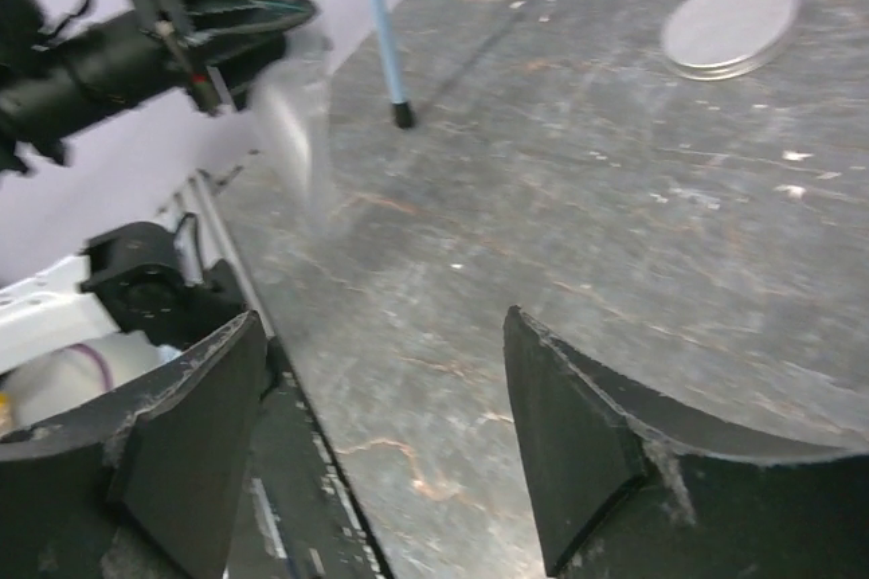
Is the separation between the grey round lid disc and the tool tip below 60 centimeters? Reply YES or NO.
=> YES
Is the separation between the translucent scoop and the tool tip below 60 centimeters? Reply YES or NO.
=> YES
